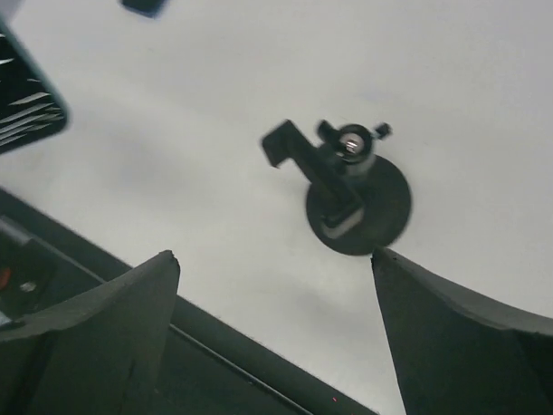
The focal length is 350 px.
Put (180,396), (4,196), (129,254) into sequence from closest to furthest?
1. (180,396)
2. (129,254)
3. (4,196)

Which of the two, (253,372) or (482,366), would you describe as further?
(253,372)

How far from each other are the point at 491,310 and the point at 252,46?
0.45 m

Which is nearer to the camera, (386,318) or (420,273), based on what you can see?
(420,273)

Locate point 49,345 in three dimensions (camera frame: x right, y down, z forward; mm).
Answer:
(-43, 26, 66)

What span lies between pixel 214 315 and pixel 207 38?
1.185 feet

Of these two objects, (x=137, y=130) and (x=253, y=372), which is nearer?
(x=253, y=372)

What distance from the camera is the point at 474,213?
1.157 feet

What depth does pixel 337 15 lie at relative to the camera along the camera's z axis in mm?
441

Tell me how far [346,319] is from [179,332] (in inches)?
7.36

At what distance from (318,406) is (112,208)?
0.34m

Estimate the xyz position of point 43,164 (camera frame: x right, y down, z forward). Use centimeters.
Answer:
(-33.0, -6.1, 49.9)

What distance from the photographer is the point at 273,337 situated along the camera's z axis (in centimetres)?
37.2

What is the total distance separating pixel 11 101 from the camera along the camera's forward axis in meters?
0.28

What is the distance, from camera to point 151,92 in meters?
0.48

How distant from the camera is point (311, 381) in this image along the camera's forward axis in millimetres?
354

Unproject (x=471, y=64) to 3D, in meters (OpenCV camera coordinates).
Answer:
(0.215, -0.157, 0.388)

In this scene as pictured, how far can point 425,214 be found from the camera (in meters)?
0.36

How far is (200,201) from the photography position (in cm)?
42.8

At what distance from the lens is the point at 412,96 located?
1.298ft

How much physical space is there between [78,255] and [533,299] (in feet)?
1.68

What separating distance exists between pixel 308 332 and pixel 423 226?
0.16 m

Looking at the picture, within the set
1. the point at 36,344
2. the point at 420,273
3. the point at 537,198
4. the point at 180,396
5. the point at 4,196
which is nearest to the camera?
the point at 36,344
